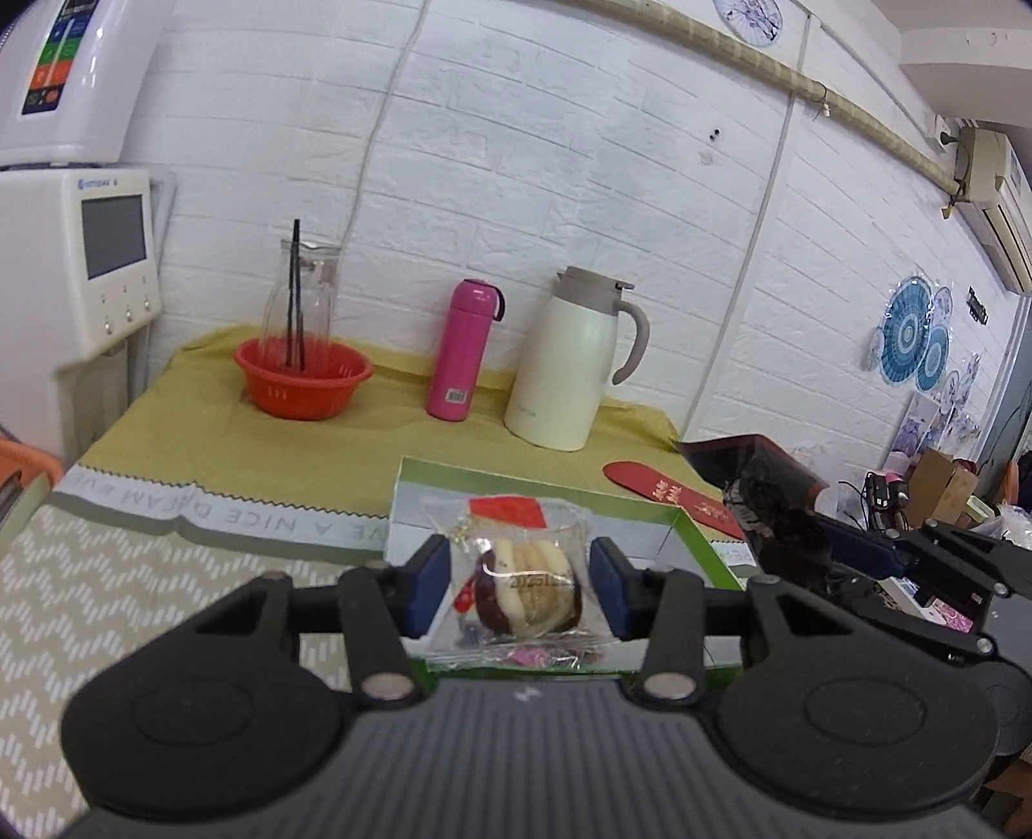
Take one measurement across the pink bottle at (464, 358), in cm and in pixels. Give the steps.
Physical size ≈ 20.1 cm
Endpoints: (449, 421), (483, 282)
Size in pixels = √((483 - 449)² + (421 - 282)²) = 143 px
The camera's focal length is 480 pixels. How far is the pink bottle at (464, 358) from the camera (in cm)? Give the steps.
Depth = focal length × physical size / size in pixels = 480 × 20.1 / 143 = 67.5 cm
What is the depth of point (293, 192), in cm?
55.2
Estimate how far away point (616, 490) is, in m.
0.639
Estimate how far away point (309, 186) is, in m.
0.556
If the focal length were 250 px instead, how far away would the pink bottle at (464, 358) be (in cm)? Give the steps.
Depth = focal length × physical size / size in pixels = 250 × 20.1 / 143 = 35.1 cm
